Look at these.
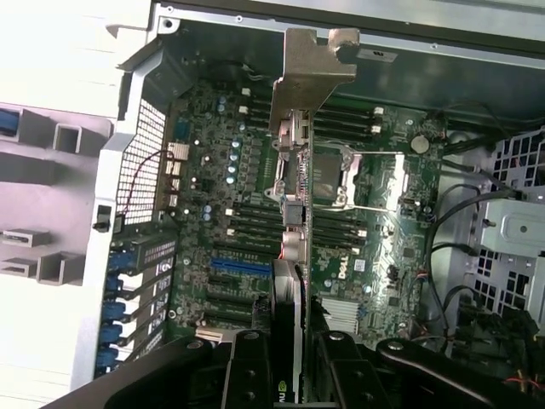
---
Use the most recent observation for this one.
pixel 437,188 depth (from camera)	15 in
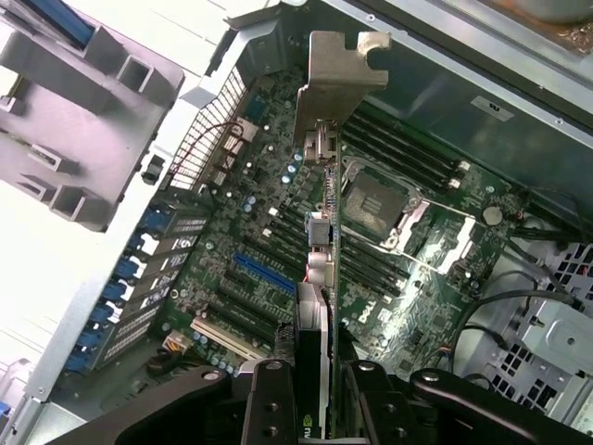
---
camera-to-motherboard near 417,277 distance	15 in
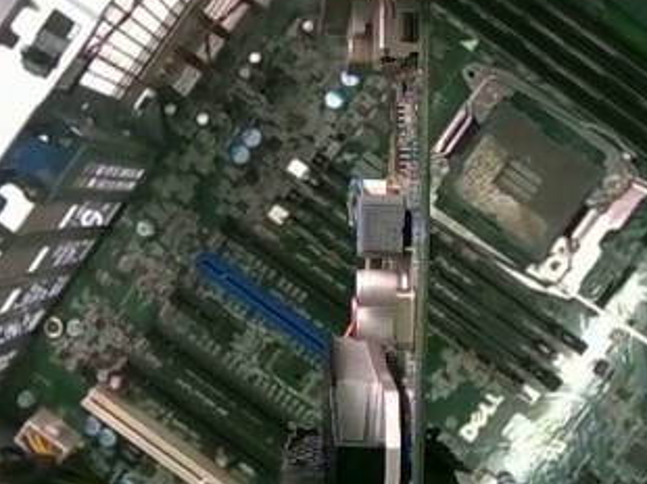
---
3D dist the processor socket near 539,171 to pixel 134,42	7 in
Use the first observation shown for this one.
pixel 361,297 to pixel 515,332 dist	6 in
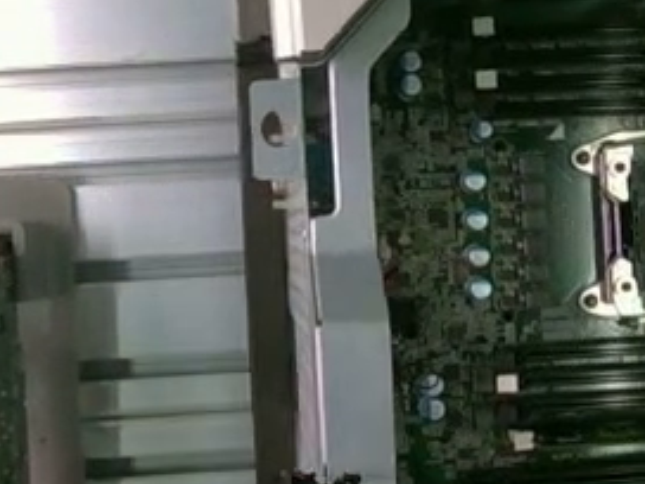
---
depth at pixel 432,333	14 in
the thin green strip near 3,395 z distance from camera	12 in
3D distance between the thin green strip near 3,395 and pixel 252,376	4 in
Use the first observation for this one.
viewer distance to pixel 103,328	11 in
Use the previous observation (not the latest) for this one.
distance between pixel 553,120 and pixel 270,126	5 in
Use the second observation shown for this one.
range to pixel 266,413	3 in
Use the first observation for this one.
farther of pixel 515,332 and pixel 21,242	Pixel 21,242
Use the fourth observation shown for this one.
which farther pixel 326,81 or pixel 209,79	Pixel 209,79
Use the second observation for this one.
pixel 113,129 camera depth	16 in
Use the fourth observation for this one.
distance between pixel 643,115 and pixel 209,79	7 in
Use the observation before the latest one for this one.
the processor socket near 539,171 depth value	15 in
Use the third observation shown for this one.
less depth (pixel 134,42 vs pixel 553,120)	Pixel 134,42
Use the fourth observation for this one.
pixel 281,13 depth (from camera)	9 in
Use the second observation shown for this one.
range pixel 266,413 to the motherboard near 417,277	13 in
